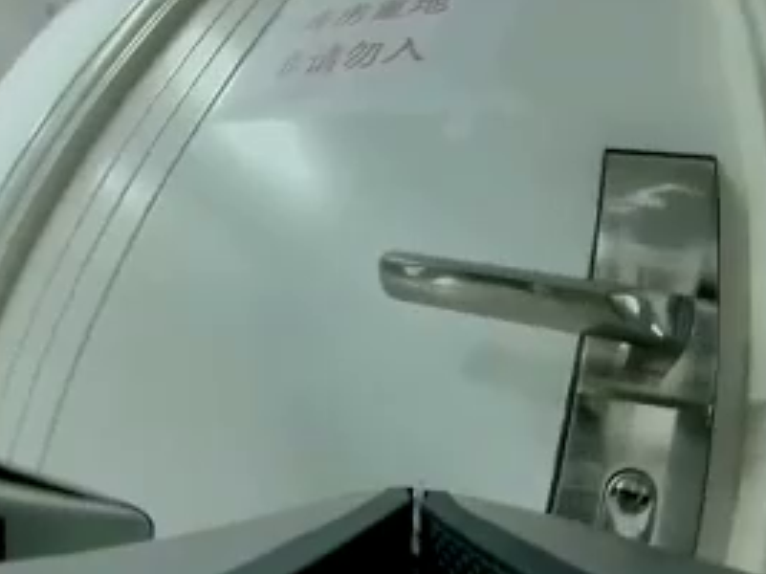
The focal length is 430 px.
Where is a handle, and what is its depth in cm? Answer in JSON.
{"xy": [586, 308], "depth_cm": 16.1}
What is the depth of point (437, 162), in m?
0.303
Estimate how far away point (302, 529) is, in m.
0.075
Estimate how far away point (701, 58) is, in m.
0.276
